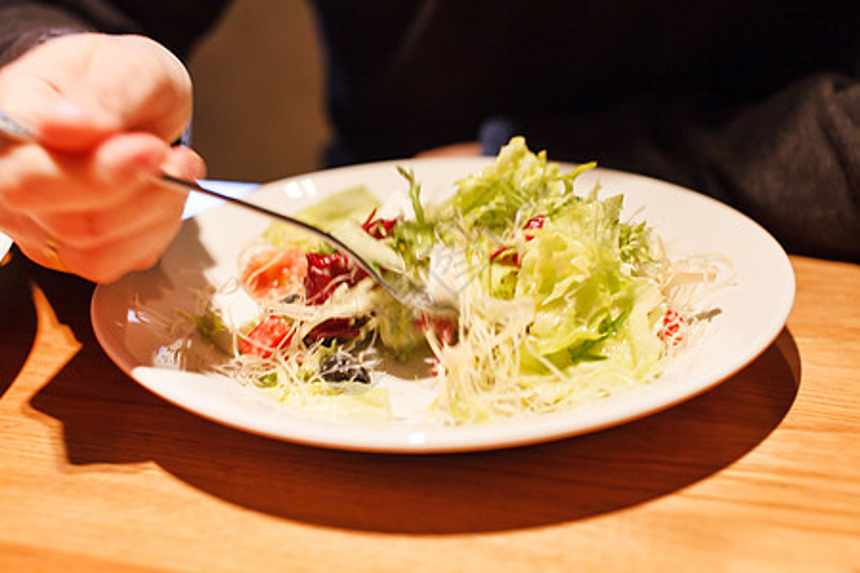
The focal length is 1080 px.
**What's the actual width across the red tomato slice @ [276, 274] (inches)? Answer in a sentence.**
I'd estimate 1.1 inches.

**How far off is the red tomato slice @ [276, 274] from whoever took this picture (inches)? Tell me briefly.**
18.1 inches, roughly.

